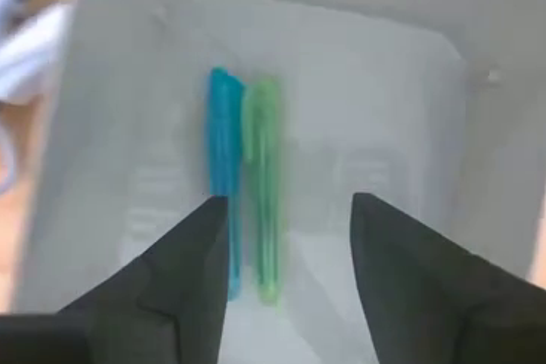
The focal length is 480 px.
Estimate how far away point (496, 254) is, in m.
0.15
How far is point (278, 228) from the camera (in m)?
0.19
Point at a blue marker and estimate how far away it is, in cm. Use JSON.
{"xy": [226, 89], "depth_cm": 18.9}
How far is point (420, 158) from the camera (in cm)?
19.1
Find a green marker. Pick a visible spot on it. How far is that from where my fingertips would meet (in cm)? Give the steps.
Where the fingertips would meet: at (293, 213), depth ≈ 10.9 cm
Green marker: at (262, 94), depth ≈ 19.2 cm
Ahead = object depth - fingertip depth = 19.2 - 10.9 = 8.3 cm
Right of the fingertips ≈ -0.4 cm
Down from the fingertips ≈ -3.4 cm
Straight-line distance = √(ahead² + right² + down²) = √(8.3² + (-0.4)² + (-3.4)²) = 9.0 cm
